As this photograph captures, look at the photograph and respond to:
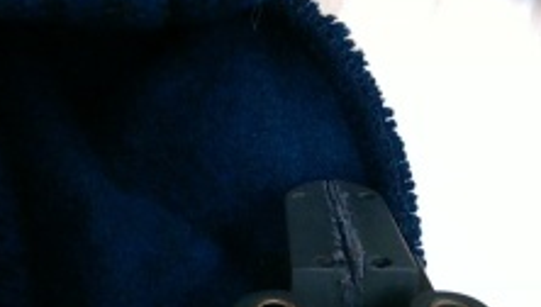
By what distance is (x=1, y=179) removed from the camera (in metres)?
0.093

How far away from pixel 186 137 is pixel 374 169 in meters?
0.038

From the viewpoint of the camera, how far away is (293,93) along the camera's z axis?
11.1 cm

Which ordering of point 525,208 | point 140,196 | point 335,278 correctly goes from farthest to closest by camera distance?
point 525,208, point 140,196, point 335,278

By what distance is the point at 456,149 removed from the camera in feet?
0.435

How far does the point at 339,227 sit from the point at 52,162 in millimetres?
52

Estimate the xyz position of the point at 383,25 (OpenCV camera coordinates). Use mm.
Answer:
(30, -33, 141)

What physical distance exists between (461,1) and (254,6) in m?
0.068

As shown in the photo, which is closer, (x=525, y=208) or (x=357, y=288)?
(x=357, y=288)

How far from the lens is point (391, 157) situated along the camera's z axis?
106mm

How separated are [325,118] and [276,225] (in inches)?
1.04

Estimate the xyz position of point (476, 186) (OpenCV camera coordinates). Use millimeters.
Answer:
(51, 8, 130)

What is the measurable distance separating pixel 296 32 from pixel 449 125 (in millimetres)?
48

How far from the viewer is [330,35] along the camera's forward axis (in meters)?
0.115

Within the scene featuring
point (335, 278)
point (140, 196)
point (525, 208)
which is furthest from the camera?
point (525, 208)

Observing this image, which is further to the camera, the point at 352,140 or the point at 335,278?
the point at 352,140

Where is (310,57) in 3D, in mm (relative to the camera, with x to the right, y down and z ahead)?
(9, -21, 117)

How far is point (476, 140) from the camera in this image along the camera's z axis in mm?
134

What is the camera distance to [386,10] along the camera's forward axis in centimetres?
14.3

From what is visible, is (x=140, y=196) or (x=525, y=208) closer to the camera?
(x=140, y=196)

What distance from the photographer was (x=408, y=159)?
4.69 inches

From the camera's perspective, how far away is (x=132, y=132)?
10.1cm

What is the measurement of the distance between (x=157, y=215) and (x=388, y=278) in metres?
0.043
